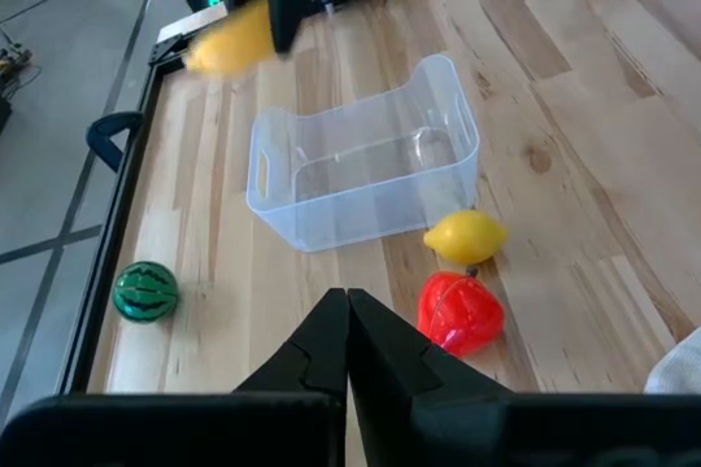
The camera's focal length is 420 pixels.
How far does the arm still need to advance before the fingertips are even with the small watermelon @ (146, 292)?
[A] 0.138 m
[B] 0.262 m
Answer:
B
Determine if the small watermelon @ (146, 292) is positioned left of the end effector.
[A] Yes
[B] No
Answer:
A
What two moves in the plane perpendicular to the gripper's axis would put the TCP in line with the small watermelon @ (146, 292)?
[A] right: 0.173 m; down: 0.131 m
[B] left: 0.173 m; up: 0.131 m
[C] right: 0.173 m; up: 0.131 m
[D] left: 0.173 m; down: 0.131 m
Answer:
D
